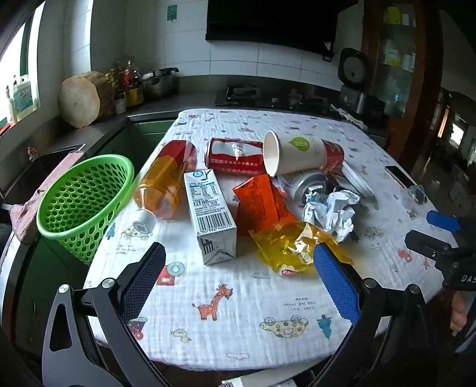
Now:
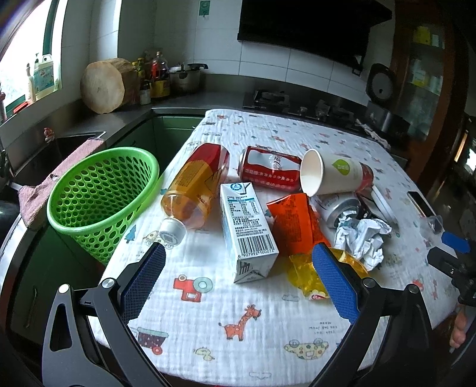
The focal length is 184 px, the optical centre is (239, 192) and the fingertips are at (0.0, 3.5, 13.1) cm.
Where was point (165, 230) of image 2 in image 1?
[137, 220]
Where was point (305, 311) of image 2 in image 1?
[278, 287]
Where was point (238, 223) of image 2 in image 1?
[198, 205]
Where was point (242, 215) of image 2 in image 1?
[202, 198]
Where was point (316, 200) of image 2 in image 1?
[282, 181]
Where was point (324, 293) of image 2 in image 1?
[293, 268]
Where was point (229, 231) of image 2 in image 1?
[192, 214]
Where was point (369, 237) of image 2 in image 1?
[338, 208]
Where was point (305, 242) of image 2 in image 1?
[271, 220]
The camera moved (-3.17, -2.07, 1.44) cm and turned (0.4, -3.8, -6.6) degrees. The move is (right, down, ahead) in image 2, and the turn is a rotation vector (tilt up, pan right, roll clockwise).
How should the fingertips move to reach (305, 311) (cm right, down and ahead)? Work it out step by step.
Same point in image 1: (278, 287)
Lens distortion: too large to triangulate
Depth ≈ 17.1 cm
Right of the camera ≈ 7.7 cm
Down from the camera ≈ 13.8 cm
From the fingertips = (right, down, depth) - fingertips = (7.7, 13.8, 17.1) - (0.0, 3.5, 13.1) = (7.7, 10.3, 4.0) cm
If I closed now, would that point be between the fingertips? no
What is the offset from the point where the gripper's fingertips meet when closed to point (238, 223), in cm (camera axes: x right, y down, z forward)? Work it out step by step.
Same point in image 1: (198, 205)
Lens distortion: small
Corrected for the turn = (198, 205) rotated by (-0.4, 3.8, 6.6) degrees = (209, 202)
Shift in x = 209 - 238 = -29 px
Pixels from centre = 209 - 239 = -30 px
Depth = (focal length * move right - pixels from centre * move ahead) / shift = (184 * (-3.17) - (-30) * 1.44) / (-29) = (-583.28 - (-43.2)) / (-29) = -540.08 / (-29) = 18.6 cm
Right of the camera = (x - centre x) * depth / focal length = (238 - 239) * 18.6 / 184 = -0.1 cm
Down from the camera = (y - centre y) * depth / focal length = (223 - 192) * 18.6 / 184 = 3.1 cm
From the fingertips = (right, down, depth) - fingertips = (-0.1, 3.1, 18.6) - (0.0, 3.5, 13.1) = (-0.1, -0.4, 5.5) cm
If I closed now, would that point be between the fingertips? no
